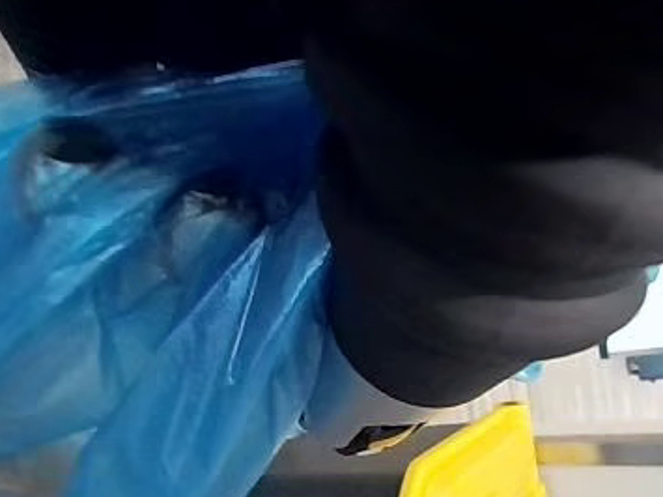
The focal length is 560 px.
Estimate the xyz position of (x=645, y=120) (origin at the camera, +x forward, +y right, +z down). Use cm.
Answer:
(6.4, 3.4, -1.4)

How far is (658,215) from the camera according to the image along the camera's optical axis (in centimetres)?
7.2

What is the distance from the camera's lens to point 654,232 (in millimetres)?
73

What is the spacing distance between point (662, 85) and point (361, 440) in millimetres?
79

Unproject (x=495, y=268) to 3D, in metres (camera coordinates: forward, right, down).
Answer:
(0.079, 0.023, 0.003)

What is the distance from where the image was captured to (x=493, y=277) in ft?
0.264

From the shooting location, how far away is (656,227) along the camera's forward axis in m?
0.072

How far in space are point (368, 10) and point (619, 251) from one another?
0.044 meters

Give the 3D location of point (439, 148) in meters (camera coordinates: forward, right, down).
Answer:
(0.065, 0.012, -0.011)

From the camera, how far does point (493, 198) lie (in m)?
0.066

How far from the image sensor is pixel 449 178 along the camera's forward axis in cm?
6.6

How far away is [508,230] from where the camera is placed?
68 mm

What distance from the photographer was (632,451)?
681 millimetres

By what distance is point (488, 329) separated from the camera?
0.230 ft
